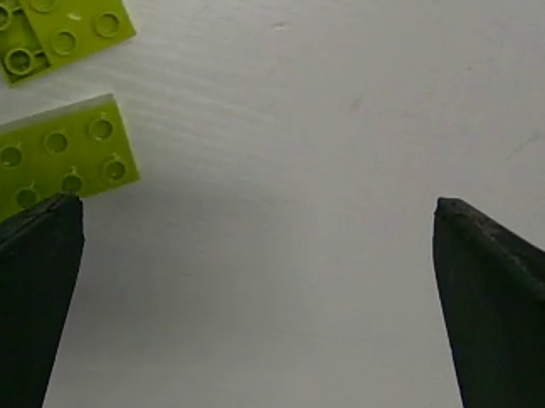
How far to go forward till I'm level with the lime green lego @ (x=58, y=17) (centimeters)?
9.1 cm
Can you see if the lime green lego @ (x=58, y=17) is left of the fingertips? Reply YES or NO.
YES
